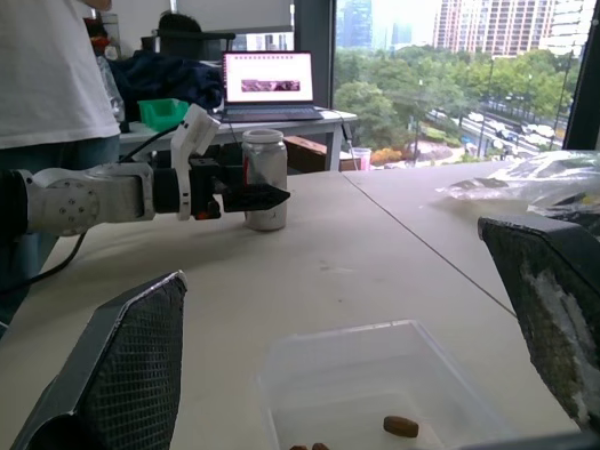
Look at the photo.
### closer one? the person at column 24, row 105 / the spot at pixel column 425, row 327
The spot at pixel column 425, row 327

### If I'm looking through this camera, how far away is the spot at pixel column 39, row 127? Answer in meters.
Approx. 0.938 meters

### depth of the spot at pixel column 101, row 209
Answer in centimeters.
Approx. 42.8 centimeters

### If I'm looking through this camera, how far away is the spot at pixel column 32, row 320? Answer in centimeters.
Approx. 34.3 centimeters

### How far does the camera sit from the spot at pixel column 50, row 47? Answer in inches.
Approx. 37.1 inches

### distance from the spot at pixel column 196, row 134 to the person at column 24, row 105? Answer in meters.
Approx. 0.679 meters

